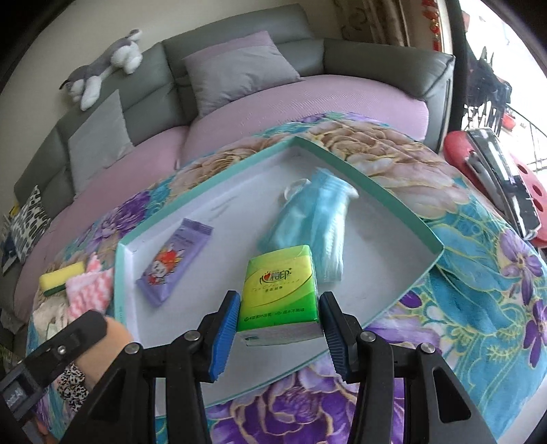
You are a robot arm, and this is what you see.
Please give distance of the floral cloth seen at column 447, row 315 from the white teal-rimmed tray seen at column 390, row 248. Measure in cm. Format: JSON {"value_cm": 7.9}
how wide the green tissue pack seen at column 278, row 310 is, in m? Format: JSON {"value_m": 0.043}
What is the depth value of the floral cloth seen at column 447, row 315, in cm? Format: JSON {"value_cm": 11.9}
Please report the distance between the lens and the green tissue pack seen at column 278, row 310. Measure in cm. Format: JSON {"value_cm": 10.4}
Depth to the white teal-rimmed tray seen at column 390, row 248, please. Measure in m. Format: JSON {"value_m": 0.165}
